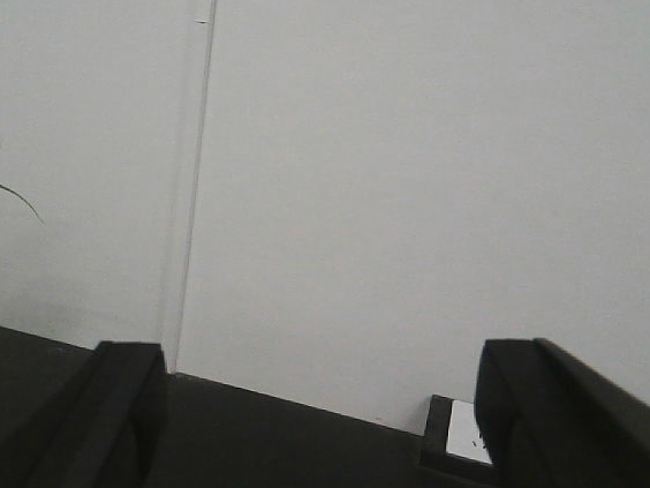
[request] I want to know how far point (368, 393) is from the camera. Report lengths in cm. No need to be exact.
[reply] About 89 centimeters.
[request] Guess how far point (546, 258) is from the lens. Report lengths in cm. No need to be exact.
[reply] About 80 centimeters.
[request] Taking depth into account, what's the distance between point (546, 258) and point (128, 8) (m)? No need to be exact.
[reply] About 0.75 meters.
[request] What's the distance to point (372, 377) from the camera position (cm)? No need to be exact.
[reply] About 89 centimeters.
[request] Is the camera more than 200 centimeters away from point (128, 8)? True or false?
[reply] False.
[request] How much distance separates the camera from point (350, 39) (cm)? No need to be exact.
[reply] About 83 centimeters.
